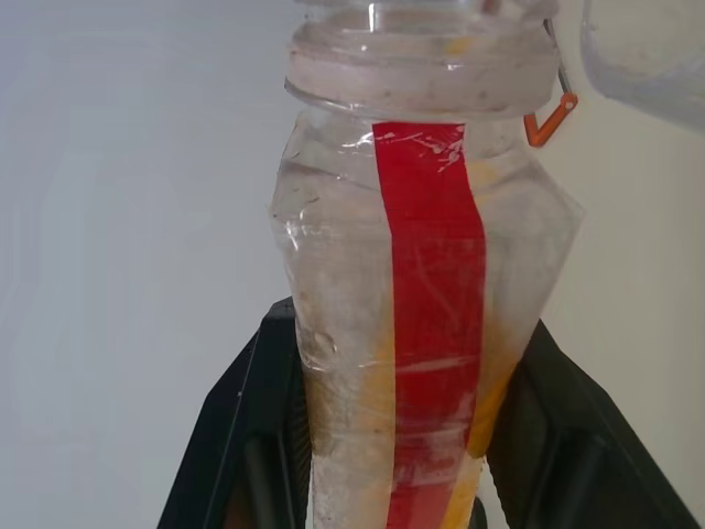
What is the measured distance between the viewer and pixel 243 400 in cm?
6.3

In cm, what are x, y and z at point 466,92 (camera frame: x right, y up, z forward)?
(1.6, 2.4, 6.1)

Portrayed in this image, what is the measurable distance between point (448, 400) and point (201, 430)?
36 mm

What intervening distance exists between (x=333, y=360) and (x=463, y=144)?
37mm

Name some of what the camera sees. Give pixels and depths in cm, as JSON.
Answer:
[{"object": "bottle", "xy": [418, 332], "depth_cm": 6.0}]

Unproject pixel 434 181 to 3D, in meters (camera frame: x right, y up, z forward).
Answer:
(0.011, 0.012, 0.061)

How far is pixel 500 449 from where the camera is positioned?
2.86 inches

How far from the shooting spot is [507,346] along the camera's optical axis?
0.209 feet

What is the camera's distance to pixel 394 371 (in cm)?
6.3

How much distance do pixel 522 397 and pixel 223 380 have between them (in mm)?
45

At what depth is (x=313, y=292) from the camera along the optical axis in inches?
2.44

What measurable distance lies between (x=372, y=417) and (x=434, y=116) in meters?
0.045

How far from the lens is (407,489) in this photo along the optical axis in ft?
0.247

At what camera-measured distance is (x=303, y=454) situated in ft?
0.237

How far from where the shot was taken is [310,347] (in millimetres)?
66
